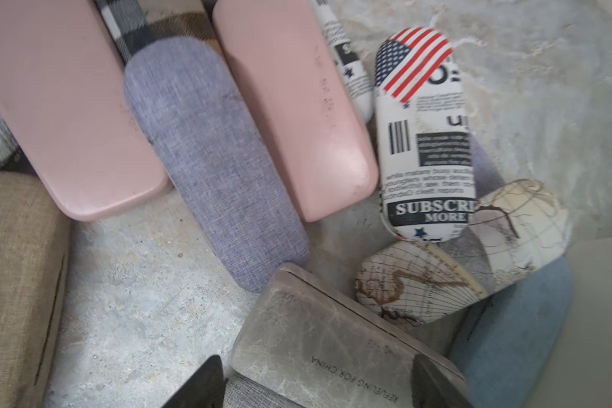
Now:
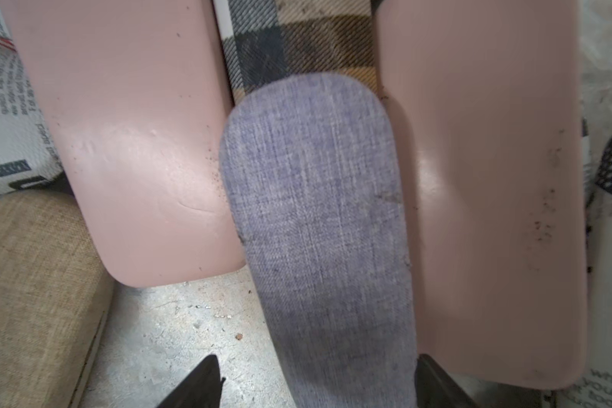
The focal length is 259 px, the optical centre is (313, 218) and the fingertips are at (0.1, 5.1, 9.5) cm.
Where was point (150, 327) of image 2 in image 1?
[106, 267]
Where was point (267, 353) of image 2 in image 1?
[206, 261]
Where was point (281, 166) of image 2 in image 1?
[161, 87]
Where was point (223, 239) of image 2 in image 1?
[146, 164]
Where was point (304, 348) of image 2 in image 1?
[211, 208]
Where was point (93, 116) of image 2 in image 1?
[34, 97]
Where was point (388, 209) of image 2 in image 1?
[234, 104]
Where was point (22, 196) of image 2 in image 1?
out of view
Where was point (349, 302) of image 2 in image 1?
[229, 166]
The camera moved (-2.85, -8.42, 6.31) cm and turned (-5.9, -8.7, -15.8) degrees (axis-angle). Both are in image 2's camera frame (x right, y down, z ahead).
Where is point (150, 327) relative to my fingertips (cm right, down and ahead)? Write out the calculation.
Same point in image 1: (106, 267)
Lens distortion: small
Without the rotation = (106, 267) rotated by (5.9, 8.7, 15.8) degrees = (163, 190)
Parallax in y = 190 - 327 = -137 px
Pixels from centre = 190 - 218 = -28 px
Depth = (focal length × move down - pixels from centre × move ahead) / parallax = (259 × (-8.42) - (-28) × 6.31) / (-137) = (-2180.78 - (-176.68)) / (-137) = -2004.1 / (-137) = 14.6 cm
Right of the camera ≈ -9.2 cm
Down from the camera ≈ 5.7 cm
Offset = (right, down, depth) - fingertips = (-9.2, 5.7, 14.6) - (0.1, 5.1, 9.5) = (-9.3, 0.6, 5.1) cm
If I closed now, would that point be between the fingertips? no
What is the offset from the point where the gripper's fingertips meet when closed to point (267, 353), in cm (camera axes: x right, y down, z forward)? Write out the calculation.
Same point in image 1: (206, 261)
Lens distortion: small
Without the rotation = (206, 261) rotated by (5.9, 8.7, 15.8) degrees = (246, 209)
Parallax in y = 209 - 353 = -144 px
Pixels from centre = 209 - 218 = -9 px
Depth = (focal length × move down - pixels from centre × move ahead) / parallax = (259 × (-8.42) - (-9) × 6.31) / (-144) = (-2180.78 - (-56.79)) / (-144) = -2123.99 / (-144) = 14.7 cm
Right of the camera ≈ -2.6 cm
Down from the camera ≈ 7.1 cm
Offset = (right, down, depth) - fingertips = (-2.6, 7.1, 14.7) - (0.1, 5.1, 9.5) = (-2.7, 2.0, 5.2) cm
If I closed now, would that point be between the fingertips? no
